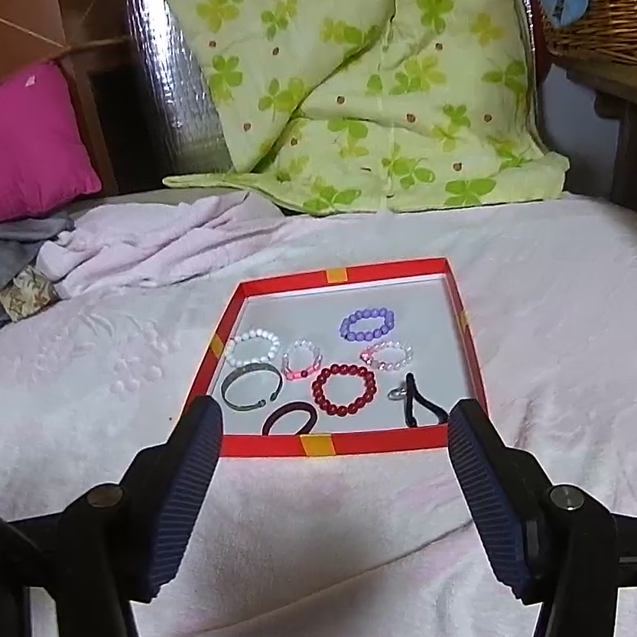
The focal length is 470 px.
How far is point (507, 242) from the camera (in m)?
0.646
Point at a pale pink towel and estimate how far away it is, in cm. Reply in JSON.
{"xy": [121, 243], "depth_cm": 76.4}
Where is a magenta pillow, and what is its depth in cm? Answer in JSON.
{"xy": [18, 160], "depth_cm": 81.0}
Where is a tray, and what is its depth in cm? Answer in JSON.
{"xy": [294, 306], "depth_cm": 57.3}
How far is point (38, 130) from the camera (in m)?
0.828
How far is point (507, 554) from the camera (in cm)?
7.1
